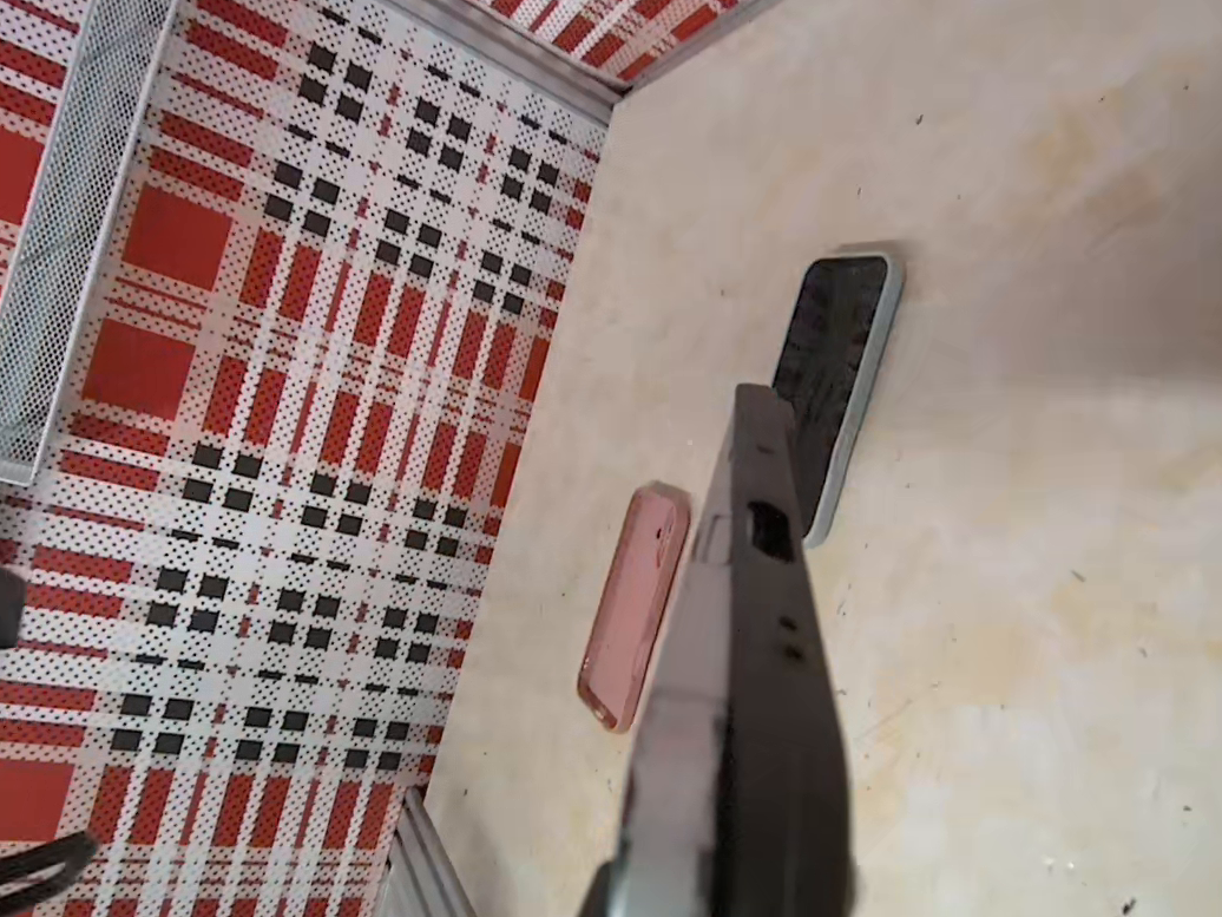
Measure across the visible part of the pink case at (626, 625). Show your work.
Real size ≈ 15.9 cm
Edge pixels: (599, 720), (666, 486)
Size in the image = √((666 − 599)² + (720 − 486)²) = 243 px
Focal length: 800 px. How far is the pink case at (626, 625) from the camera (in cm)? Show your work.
Depth = focal length × real size / size in the image = 800 × 15.9 / 243 = 52.3 cm
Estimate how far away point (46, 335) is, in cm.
63.9
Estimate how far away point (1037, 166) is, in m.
0.35
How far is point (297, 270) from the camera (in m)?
0.76
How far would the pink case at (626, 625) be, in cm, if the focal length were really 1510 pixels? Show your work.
Depth = focal length × real size / size in the image = 1510 × 15.9 / 243 = 98.8 cm
